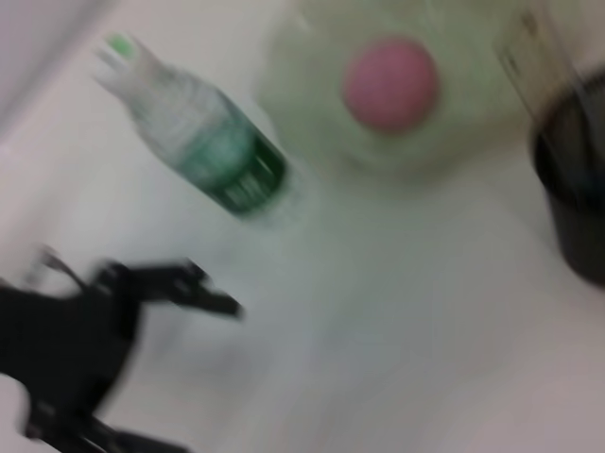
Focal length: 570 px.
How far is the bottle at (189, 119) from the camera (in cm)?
35.1
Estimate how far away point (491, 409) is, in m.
0.307
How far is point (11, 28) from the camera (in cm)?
68.0
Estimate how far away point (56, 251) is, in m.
0.534
